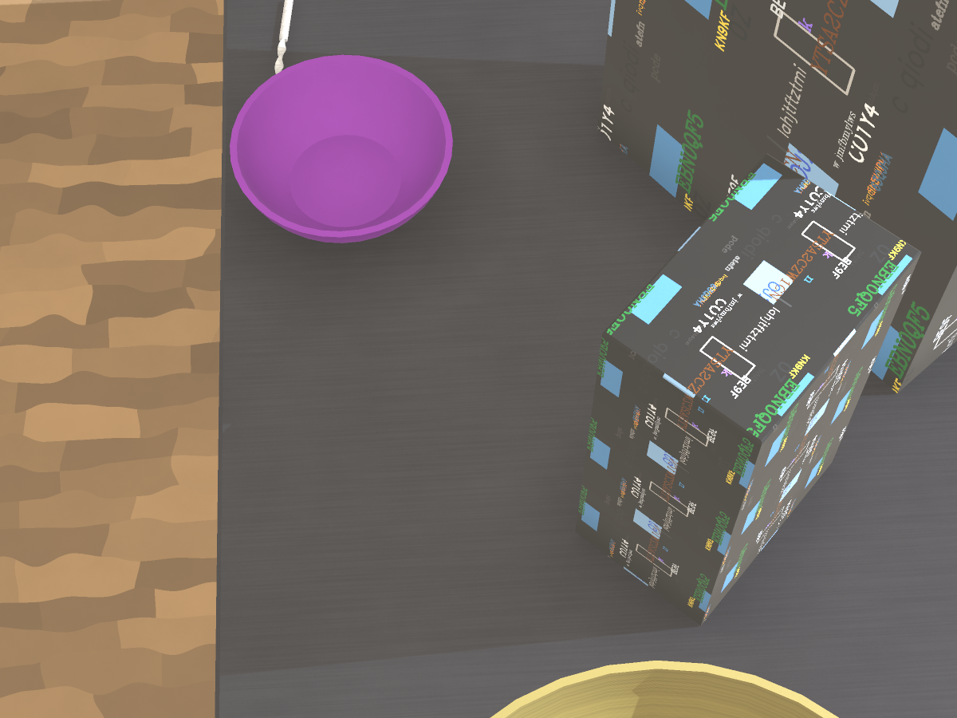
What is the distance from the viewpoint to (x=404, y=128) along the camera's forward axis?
785 millimetres

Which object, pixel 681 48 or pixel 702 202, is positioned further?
pixel 702 202

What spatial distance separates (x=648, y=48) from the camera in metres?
0.721

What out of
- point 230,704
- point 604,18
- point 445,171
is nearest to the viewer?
point 230,704

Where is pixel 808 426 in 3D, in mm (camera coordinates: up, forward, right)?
(-23, 601, 114)

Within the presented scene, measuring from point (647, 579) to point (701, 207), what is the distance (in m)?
0.176

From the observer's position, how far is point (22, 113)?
1723mm

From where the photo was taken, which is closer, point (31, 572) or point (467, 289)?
point (467, 289)

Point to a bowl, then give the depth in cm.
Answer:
(341, 147), 79.0 cm

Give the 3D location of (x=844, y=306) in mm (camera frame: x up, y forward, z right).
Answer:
(17, 565, 118)

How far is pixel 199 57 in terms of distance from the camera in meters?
1.757

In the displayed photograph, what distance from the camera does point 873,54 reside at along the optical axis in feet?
1.990

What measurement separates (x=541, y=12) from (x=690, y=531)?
1.019 feet

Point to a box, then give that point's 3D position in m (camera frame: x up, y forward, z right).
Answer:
(734,383), at (-0.008, 0.552, 0.081)

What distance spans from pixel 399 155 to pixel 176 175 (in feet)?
3.092

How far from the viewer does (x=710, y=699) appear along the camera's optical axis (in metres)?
0.613

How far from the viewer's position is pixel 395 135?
78.8cm

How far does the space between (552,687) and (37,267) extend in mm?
1147

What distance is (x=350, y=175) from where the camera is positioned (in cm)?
78.3
